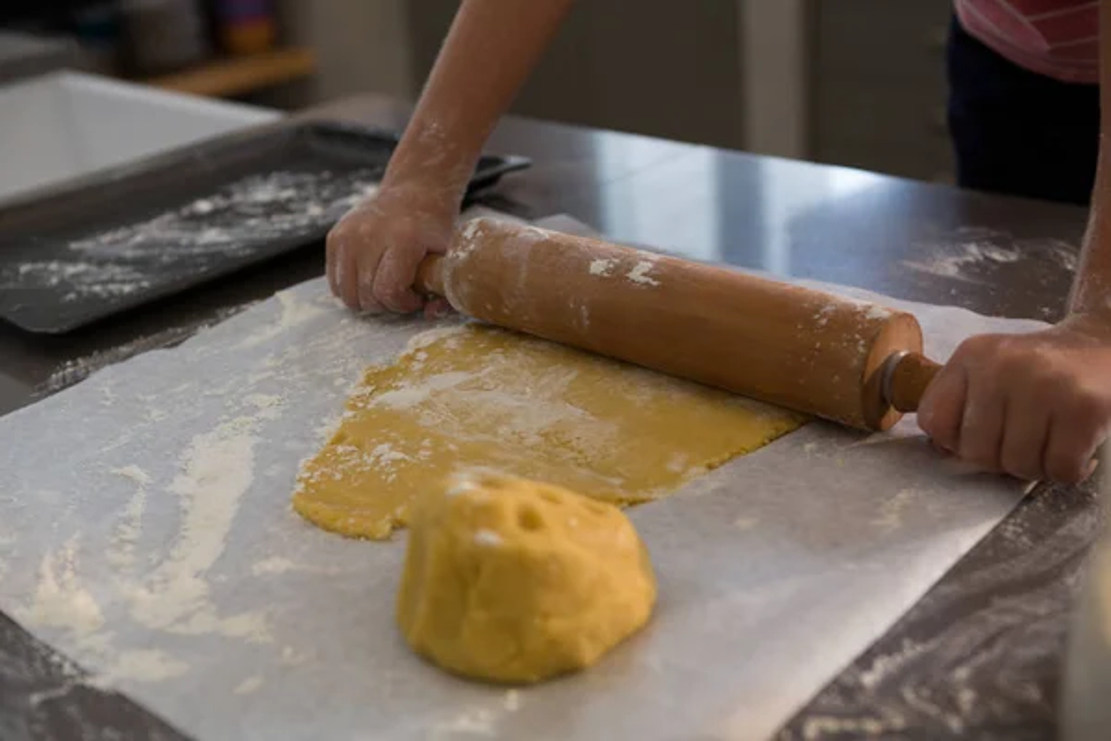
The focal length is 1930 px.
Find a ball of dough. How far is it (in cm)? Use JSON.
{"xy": [521, 578], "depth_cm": 90.6}
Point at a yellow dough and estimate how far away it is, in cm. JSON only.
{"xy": [519, 428], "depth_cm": 109.6}
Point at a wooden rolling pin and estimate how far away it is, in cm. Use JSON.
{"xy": [687, 319], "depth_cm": 110.6}
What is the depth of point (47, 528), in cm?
104.6
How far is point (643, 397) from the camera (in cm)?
112.1
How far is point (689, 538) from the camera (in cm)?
98.7
